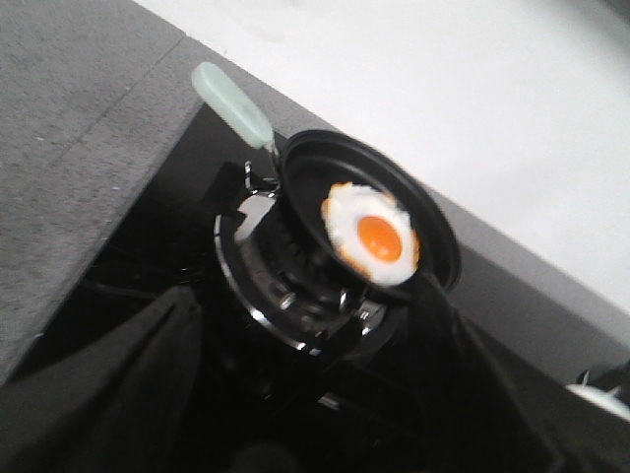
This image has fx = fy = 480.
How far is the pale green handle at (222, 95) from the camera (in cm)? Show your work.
Physical size ~ 6.7 cm
Opposite edges: (195, 68), (271, 144)
Size in the image = sqrt((271 - 195)**2 + (144 - 68)**2) = 107 px
Depth = focal length * physical size / size in the image = 480 * 6.7 / 107 = 30.1 cm
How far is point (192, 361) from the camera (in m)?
0.107
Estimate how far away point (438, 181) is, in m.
0.669
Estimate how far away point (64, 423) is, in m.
0.063
